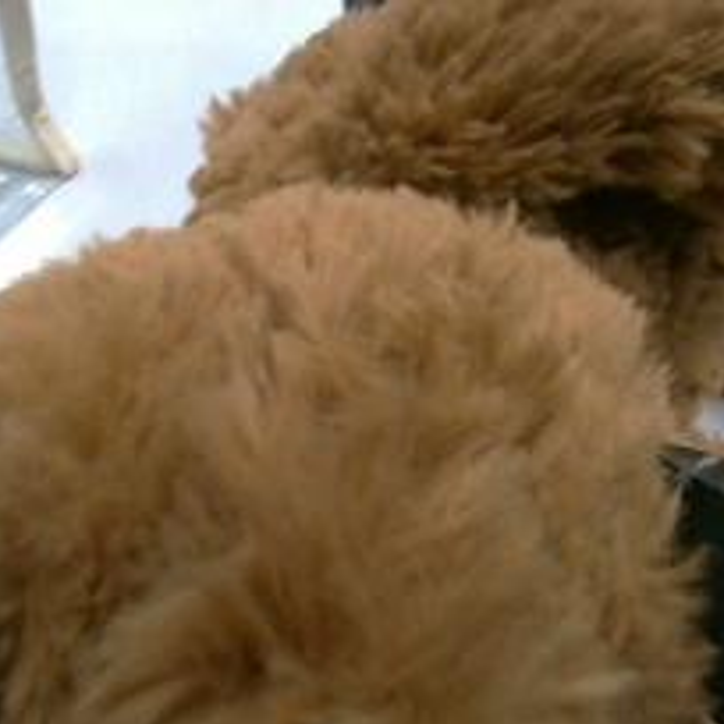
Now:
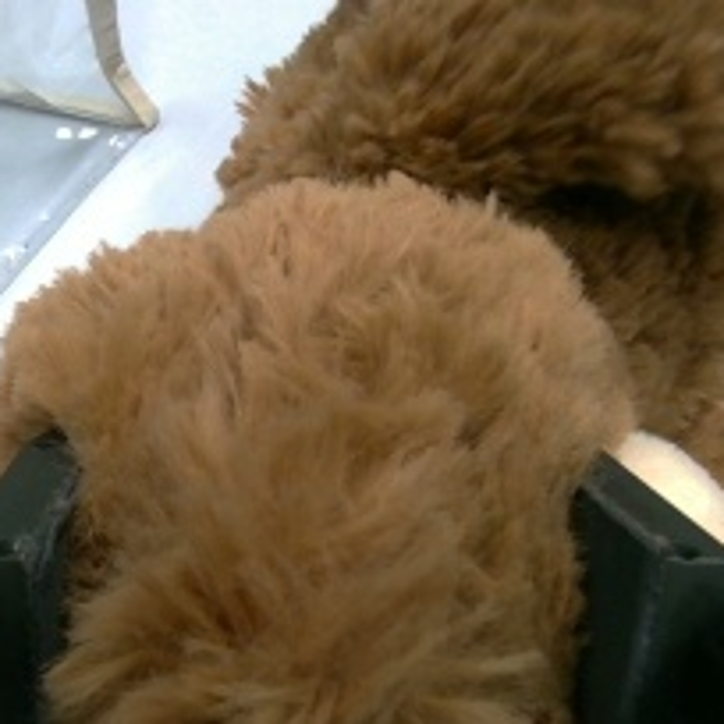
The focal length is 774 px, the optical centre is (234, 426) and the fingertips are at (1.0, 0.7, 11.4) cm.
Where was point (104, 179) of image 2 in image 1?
[17, 226]
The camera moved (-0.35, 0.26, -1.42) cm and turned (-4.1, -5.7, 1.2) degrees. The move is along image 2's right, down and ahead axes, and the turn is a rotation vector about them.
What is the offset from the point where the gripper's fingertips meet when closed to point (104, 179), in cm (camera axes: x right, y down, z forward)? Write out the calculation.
In image 1: (17, 226)
Lens distortion: small, but the shift is too small to rely on once the turn is undone
Depth by eye ≈ 31.4 cm
Right of the camera = (x - centre x) · depth / focal length = (104 - 234) · 31.4 / 774 = -5.3 cm
Down from the camera = (y - centre y) · depth / focal length = (179 - 426) · 31.4 / 774 = -10.0 cm
Offset = (right, down, depth) - fingertips = (-5.3, -10.0, 31.4) - (1.0, 0.7, 11.4) = (-6.3, -10.7, 20.0) cm
Between the fingers? no
